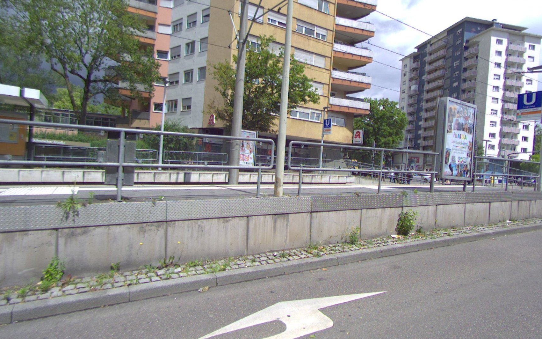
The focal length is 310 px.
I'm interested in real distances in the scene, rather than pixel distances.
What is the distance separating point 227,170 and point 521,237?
804 cm

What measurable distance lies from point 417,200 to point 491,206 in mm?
3276

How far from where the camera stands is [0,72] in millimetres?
29795

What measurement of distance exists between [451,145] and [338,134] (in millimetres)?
27200

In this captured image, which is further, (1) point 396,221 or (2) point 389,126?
(2) point 389,126

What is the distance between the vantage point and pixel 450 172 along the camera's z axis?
7.58m

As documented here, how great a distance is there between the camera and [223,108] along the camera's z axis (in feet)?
79.5

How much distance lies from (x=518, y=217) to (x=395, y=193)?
5.58m

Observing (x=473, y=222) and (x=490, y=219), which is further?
(x=490, y=219)

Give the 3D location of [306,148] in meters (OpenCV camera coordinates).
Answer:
(4.21, -2.38, 37.63)

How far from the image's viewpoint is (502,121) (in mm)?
77698

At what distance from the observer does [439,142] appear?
7360 mm

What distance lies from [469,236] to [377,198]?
2.54 meters

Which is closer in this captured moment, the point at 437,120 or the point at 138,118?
the point at 437,120

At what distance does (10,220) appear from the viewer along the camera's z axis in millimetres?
3359

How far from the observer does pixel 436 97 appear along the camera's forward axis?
7480mm

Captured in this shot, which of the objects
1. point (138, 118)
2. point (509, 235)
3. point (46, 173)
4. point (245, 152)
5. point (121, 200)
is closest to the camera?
point (121, 200)

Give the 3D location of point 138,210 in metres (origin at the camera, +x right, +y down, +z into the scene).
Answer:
(-1.68, 0.50, 3.99)

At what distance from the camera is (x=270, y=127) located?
30368mm

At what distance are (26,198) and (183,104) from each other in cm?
3062

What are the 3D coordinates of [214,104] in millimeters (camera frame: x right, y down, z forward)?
(-5220, -5769, 29223)

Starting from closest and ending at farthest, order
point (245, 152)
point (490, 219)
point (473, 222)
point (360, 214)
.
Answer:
point (360, 214) → point (473, 222) → point (490, 219) → point (245, 152)

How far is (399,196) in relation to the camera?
21.4ft
